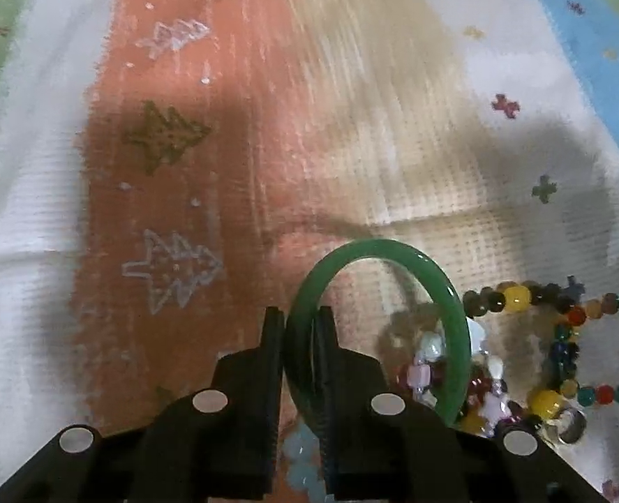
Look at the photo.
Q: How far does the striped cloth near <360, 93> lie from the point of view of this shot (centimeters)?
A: Estimated at 21.3 centimetres.
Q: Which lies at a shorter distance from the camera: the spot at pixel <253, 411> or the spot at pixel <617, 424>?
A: The spot at pixel <253, 411>.
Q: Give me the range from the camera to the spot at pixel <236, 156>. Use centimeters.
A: Approximately 19.3 centimetres.
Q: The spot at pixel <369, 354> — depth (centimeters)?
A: I'd say 17.1 centimetres.
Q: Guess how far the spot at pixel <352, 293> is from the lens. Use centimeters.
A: The depth is 17.8 centimetres.
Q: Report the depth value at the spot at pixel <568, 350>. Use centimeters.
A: Roughly 17.7 centimetres.
